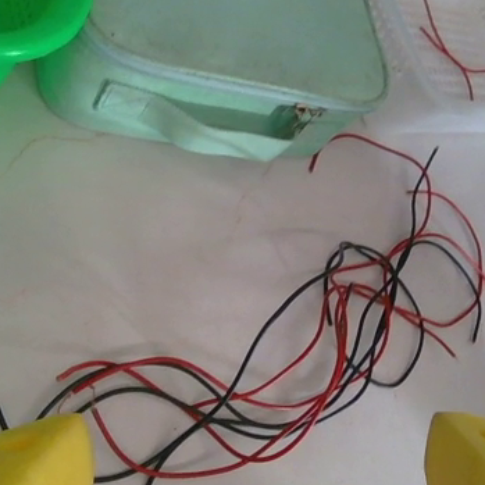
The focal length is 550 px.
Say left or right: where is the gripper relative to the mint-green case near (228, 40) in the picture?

Right

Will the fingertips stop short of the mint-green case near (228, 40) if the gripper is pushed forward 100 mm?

Yes

